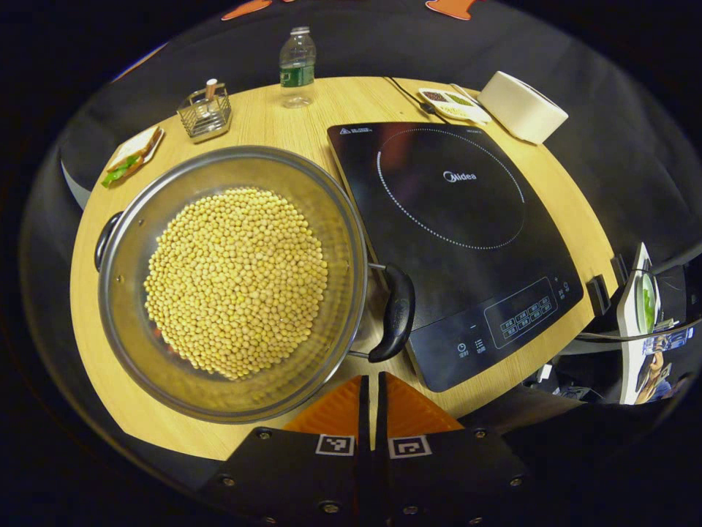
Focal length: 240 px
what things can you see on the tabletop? a pot of beans, a cooktop, a bottle, a small wire basket, a sandwich, a sectioned dish and a white container
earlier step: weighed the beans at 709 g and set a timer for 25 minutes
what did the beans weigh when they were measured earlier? the beans weighed 709 g.
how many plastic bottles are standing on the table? just one
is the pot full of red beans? no, the beans in it are yellow
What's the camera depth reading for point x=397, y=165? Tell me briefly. I'd say 8 inches.
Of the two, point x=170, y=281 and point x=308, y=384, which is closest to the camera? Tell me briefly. Point x=308, y=384 is nearer.
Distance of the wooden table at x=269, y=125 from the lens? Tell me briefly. Maybe 12 inches.
